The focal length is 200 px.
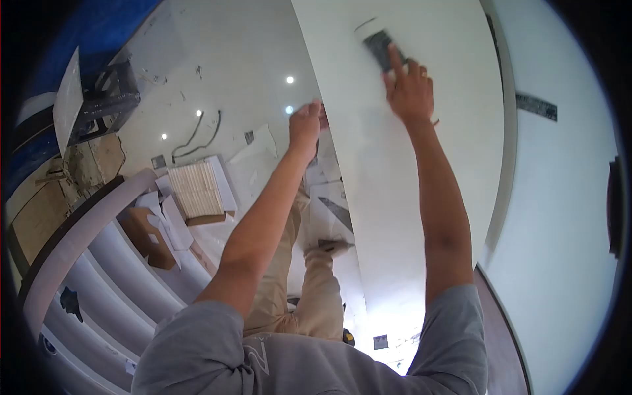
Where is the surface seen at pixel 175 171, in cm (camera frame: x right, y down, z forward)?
(-74.3, -18.8, 87.6)

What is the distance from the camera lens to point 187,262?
3.528ft

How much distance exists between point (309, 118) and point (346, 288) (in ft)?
4.117

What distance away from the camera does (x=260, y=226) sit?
0.307 meters

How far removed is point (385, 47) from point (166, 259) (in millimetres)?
1357

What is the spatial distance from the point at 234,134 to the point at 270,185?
0.652 meters

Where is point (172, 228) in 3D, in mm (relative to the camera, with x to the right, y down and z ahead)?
(-756, 116, 875)

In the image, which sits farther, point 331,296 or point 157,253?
point 157,253

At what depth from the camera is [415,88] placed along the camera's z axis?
0.282 meters

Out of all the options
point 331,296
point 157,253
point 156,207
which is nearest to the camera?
point 331,296

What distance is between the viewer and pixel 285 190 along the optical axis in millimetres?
334

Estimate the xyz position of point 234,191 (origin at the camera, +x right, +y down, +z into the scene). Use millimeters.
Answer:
(-403, -79, 951)

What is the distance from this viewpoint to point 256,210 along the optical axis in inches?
12.50

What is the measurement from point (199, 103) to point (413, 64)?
0.893m

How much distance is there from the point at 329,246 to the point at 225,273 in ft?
2.889

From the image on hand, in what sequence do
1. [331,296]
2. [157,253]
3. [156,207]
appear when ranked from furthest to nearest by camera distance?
1. [157,253]
2. [156,207]
3. [331,296]

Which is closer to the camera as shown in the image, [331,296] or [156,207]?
[331,296]

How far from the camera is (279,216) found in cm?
33.0

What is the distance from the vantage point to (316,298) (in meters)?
0.600

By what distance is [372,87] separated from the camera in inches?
12.80

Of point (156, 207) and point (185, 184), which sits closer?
point (156, 207)

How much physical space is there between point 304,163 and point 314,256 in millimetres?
751

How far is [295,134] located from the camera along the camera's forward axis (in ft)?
1.134
